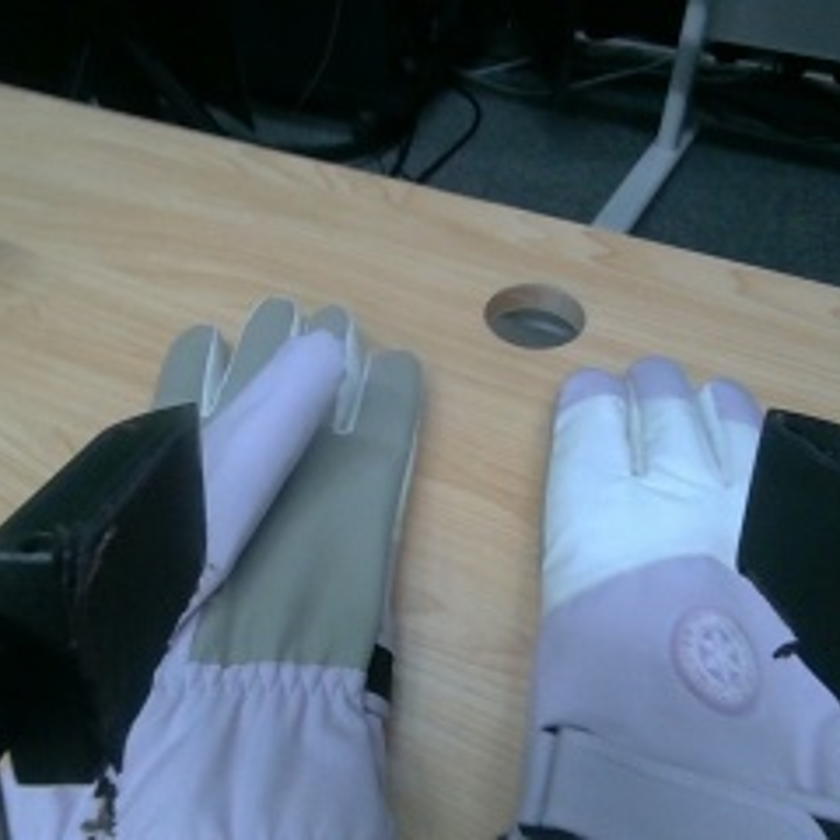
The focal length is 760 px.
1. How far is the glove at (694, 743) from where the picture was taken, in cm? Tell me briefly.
The glove at (694, 743) sits 20.5 cm from the camera.
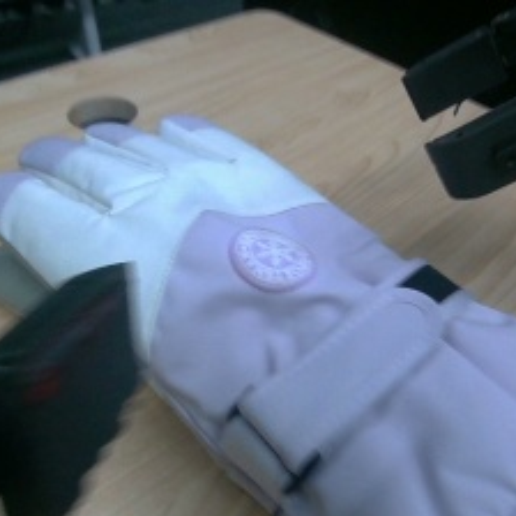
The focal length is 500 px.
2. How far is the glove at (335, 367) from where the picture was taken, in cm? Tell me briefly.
The glove at (335, 367) sits 15.1 cm from the camera.
